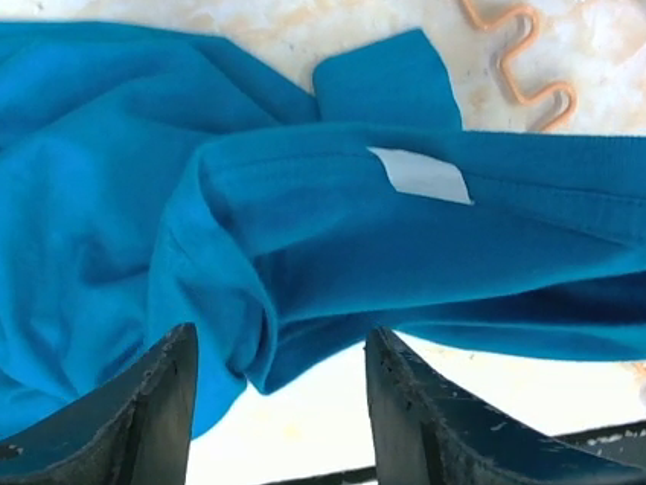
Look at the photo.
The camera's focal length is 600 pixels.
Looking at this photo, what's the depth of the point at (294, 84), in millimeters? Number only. 307
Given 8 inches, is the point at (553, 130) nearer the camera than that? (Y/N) N
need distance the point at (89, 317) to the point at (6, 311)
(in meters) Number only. 0.032
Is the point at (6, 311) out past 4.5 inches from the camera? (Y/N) Y
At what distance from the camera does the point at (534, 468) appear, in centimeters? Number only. 6.8
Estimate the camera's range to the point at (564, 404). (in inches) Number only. 15.0
